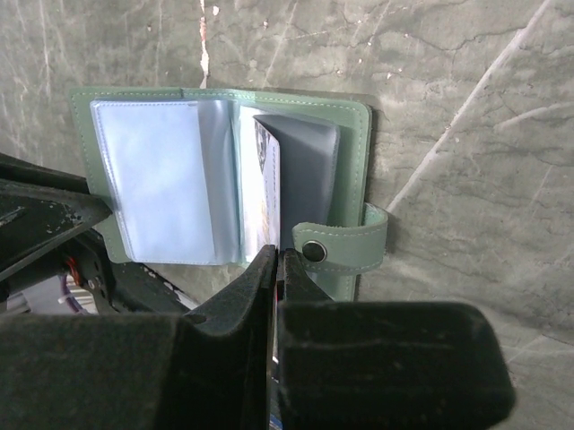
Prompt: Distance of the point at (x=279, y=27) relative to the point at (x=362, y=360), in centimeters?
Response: Roughly 14.7 centimeters.

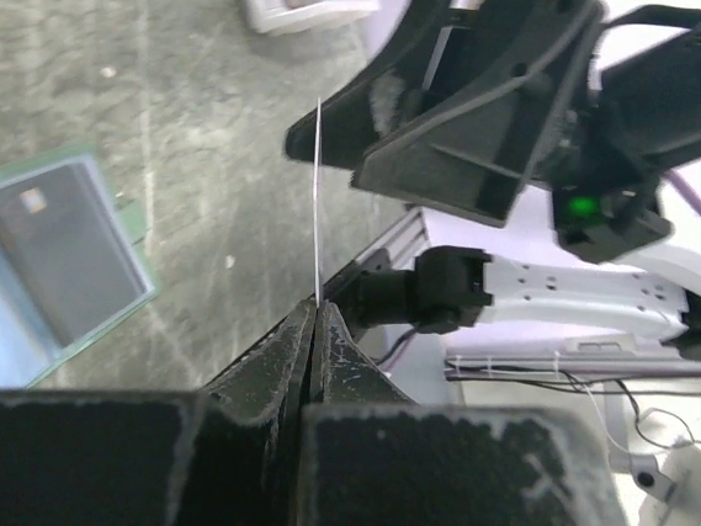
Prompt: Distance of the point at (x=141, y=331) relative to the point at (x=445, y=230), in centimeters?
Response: Roughly 60.4 centimeters.

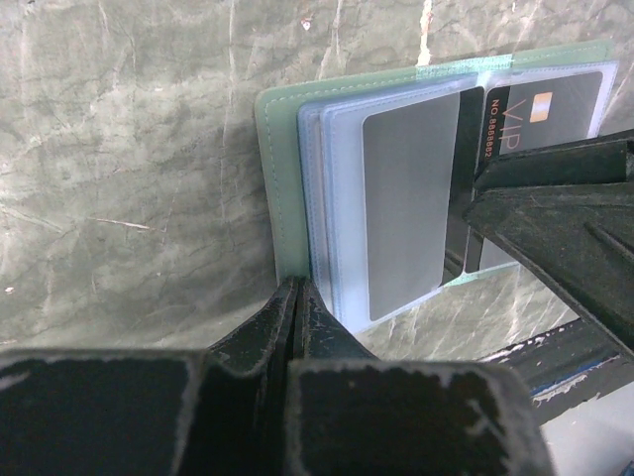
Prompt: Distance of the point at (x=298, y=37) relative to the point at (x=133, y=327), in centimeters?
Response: Roughly 11.0 centimeters.

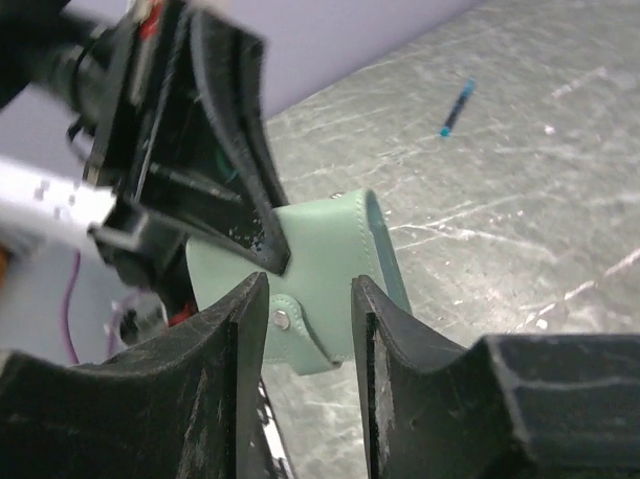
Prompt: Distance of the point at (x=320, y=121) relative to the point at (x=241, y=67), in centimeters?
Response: Roughly 45.9 centimeters.

